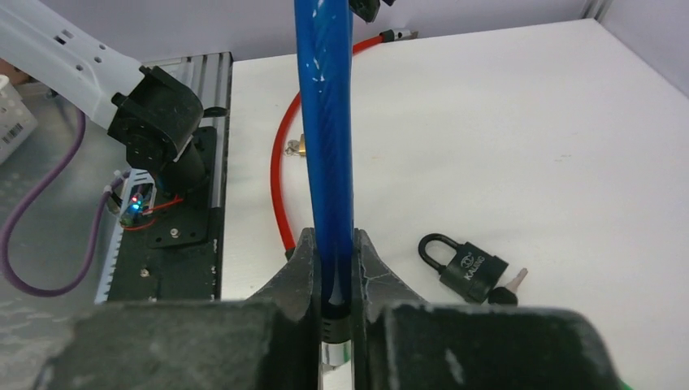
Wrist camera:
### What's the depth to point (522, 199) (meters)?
The depth is 0.435 meters.

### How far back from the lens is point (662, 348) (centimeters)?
It's about 32.8 centimeters away.

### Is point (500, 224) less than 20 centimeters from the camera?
No.

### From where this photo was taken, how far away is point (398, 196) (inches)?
Its depth is about 17.5 inches.

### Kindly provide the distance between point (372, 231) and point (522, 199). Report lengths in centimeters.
The distance is about 19.3 centimeters.

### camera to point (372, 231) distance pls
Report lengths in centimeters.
Its depth is about 41.5 centimeters.

